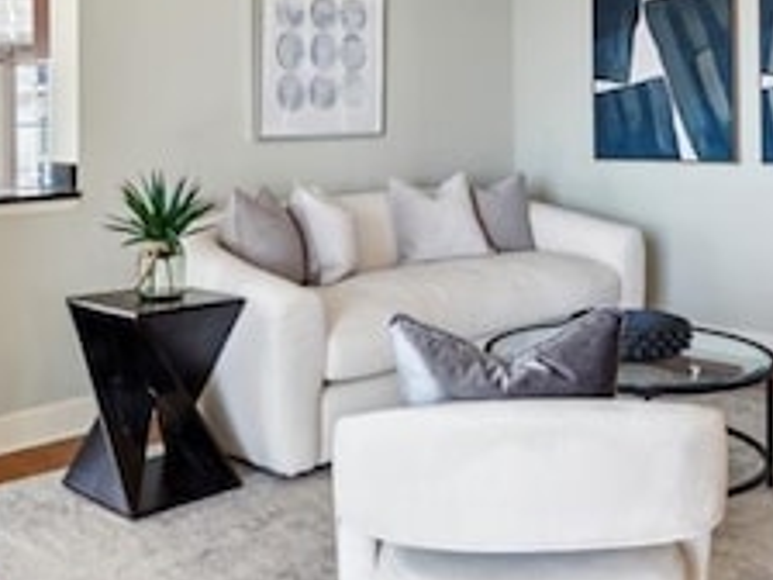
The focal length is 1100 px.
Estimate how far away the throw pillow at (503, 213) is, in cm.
516.4
